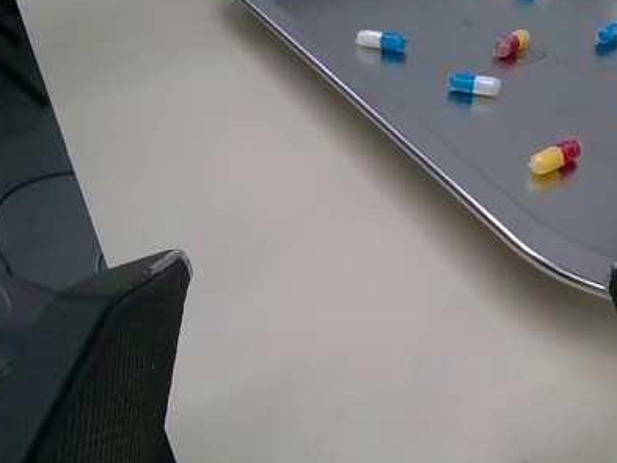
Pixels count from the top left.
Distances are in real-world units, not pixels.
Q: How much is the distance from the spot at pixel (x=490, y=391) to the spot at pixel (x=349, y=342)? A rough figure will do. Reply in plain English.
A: The spot at pixel (x=490, y=391) and the spot at pixel (x=349, y=342) sit about 40 millimetres from each other.
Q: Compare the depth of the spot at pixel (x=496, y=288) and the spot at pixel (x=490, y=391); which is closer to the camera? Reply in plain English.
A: Between the spot at pixel (x=496, y=288) and the spot at pixel (x=490, y=391), the one closer to the camera is the spot at pixel (x=490, y=391).
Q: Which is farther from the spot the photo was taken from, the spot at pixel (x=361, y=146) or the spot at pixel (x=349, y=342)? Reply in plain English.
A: Between the spot at pixel (x=361, y=146) and the spot at pixel (x=349, y=342), the one lying at greater depth is the spot at pixel (x=361, y=146).
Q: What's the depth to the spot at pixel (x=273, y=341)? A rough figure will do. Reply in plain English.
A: The spot at pixel (x=273, y=341) has a depth from the camera of 173 millimetres.
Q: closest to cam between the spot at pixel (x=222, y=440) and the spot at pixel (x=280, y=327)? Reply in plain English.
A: When the spot at pixel (x=222, y=440) and the spot at pixel (x=280, y=327) are compared by distance to the camera, the closer is the spot at pixel (x=222, y=440).
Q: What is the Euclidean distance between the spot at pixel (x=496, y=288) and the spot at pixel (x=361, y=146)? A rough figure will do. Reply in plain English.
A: As the crow flies, the spot at pixel (x=496, y=288) to the spot at pixel (x=361, y=146) is 85 millimetres.
